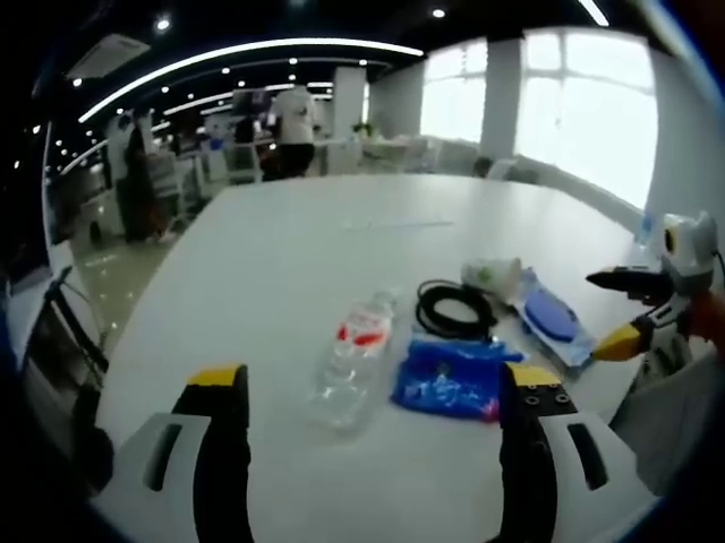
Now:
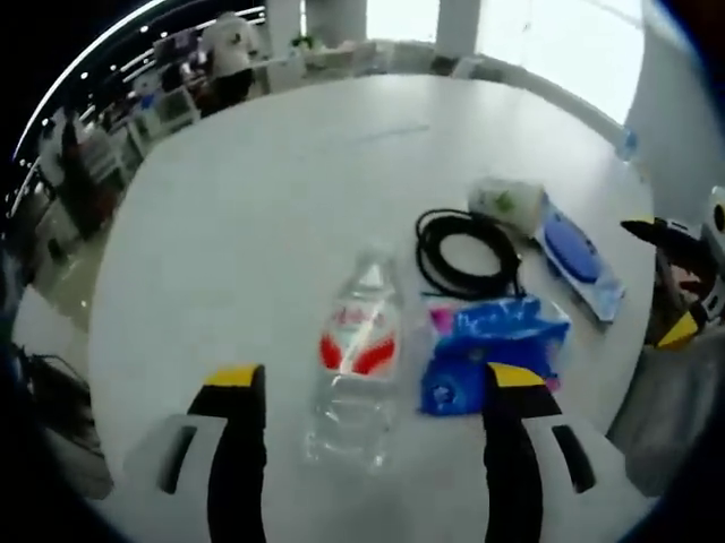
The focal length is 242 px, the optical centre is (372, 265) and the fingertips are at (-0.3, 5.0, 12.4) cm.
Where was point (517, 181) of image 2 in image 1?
[496, 259]
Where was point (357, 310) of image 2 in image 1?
[367, 315]
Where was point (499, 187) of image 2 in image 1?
[482, 263]
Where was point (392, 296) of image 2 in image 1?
[391, 318]
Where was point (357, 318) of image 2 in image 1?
[366, 319]
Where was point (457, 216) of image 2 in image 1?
[450, 286]
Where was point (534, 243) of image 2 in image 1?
[511, 309]
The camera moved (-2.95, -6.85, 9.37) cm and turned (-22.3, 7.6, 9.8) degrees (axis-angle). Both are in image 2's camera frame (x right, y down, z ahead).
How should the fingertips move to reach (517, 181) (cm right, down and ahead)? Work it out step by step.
Same point in image 1: (496, 259)
Lens distortion: too large to triangulate
Depth by eye ≈ 20.7 cm
Right of the camera ≈ 15.0 cm
Down from the camera ≈ -8.8 cm
Offset = (right, down, depth) - fingertips = (15.0, -8.8, 20.7) - (-0.3, 5.0, 12.4) = (15.3, -13.8, 8.3) cm
Would closing now pinch that exact spot? no
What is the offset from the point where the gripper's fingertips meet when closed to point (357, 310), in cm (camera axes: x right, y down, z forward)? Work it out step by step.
Same point in image 1: (367, 315)
Lens distortion: small
With the camera's turn undone = (367, 315) rotated by (22.3, -7.6, -9.8) degrees = (335, 223)
Parallax in y = 223 - 310 = -87 px
Pixels from centre = 223 - 265 = -42 px
Depth = (focal length × move down - pixels from centre × move ahead) / parallax = (242 × (-6.85) - (-42) × 9.37) / (-87) = (-1657.7 - (-393.54)) / (-87) = -1264.16 / (-87) = 14.5 cm
Right of the camera = (x - centre x) × depth / focal length = (357 - 372) × 14.5 / 242 = -0.9 cm
Down from the camera = (y - centre y) × depth / focal length = (310 - 265) × 14.5 / 242 = 2.7 cm
Offset = (right, down, depth) - fingertips = (-0.9, 2.7, 14.5) - (-0.3, 5.0, 12.4) = (-0.6, -2.3, 2.1) cm
Would closing now pinch that exact spot? no
